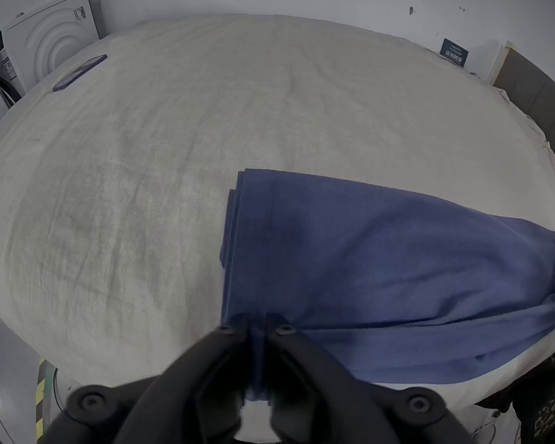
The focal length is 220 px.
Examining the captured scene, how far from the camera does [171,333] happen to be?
4.29 inches

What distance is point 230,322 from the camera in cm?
9.4

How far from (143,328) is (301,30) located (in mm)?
691

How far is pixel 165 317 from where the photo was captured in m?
0.113

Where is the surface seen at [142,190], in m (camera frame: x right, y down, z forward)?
(-0.107, -0.025, 0.154)

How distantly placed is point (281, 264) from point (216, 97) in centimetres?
20.8

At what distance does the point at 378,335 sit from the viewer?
12.1 cm

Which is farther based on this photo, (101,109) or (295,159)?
(101,109)

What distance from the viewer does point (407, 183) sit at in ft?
0.614

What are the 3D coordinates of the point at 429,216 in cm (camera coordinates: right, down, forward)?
(12.8, -0.4, 15.9)

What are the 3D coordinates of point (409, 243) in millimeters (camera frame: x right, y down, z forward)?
(101, 16, 150)

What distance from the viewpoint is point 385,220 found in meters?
0.152

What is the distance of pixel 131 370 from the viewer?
93 mm

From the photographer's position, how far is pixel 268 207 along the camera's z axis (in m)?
0.144

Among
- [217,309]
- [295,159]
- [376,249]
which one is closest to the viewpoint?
[217,309]

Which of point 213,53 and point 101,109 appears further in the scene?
point 213,53

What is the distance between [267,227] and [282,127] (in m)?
0.116

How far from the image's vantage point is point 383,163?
19.6cm

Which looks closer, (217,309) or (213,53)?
(217,309)

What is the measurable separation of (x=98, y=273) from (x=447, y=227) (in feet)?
0.912

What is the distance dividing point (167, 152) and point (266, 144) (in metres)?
0.090

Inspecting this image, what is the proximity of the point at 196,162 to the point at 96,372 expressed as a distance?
0.583 ft

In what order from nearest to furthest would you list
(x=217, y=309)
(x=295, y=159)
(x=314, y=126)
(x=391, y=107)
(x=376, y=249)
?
(x=217, y=309)
(x=376, y=249)
(x=295, y=159)
(x=314, y=126)
(x=391, y=107)
